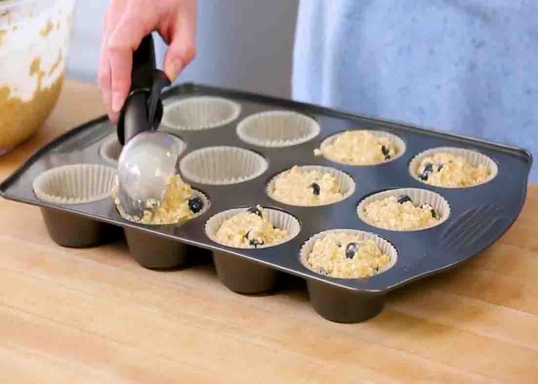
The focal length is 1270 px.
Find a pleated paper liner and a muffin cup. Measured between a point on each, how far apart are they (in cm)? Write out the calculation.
Pleated paper liner: at (362, 236), depth ~ 92.7 cm
Muffin cup: at (245, 268), depth ~ 90.3 cm
Gap across the image ~ 8.8 cm
Depth gap = 92.7 - 90.3 = 2.4 cm
Straight-line distance = sqrt(gap across the image**2 + depth gap**2) = sqrt(8.8**2 + 2.4**2) = 9.1 cm
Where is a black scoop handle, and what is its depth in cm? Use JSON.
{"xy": [142, 94], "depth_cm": 100.1}
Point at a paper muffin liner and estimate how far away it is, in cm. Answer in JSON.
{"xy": [272, 218], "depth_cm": 96.4}
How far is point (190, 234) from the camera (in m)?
0.925
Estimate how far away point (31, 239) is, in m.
0.994
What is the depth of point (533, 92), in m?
1.118
